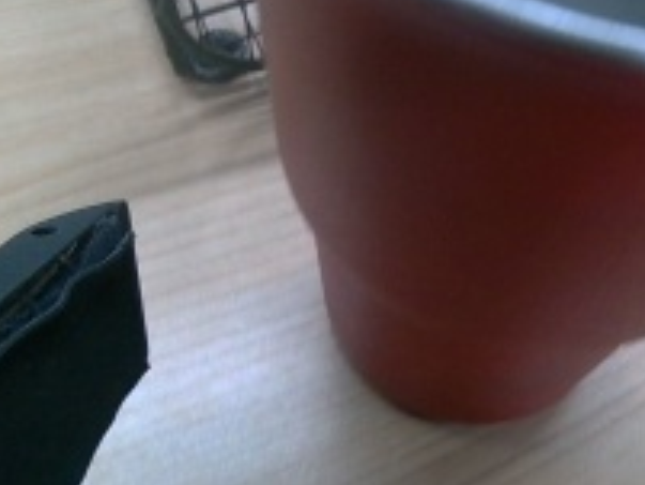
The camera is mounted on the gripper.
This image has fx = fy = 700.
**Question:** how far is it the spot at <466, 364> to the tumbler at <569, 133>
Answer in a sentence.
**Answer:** Taking depth into account, the spot at <466, 364> and the tumbler at <569, 133> are 7 centimetres apart.

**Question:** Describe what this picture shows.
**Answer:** A close, slightly blurry view of a light wood-grain surface with a red cup on it, a dark object at the lower left and part of a black mesh item at the top.

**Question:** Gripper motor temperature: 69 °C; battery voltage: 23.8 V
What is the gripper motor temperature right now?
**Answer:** The gripper motor temperature is 69 °C.

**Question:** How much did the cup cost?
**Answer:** Can't tell from a photo.

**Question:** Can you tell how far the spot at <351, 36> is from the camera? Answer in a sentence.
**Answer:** The z-distance from the camera to the spot at <351, 36> is 7 centimetres.

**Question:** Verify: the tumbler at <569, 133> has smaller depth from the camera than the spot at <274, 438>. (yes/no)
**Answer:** Yes

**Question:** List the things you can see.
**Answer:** A cup, a dark object at the left edge, part of a mesh item and a wood-grain surface.

